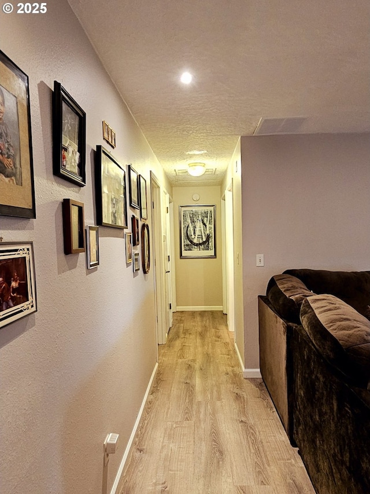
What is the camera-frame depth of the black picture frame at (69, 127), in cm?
116.1
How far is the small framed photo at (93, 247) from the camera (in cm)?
140.6
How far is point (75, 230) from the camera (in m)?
1.179
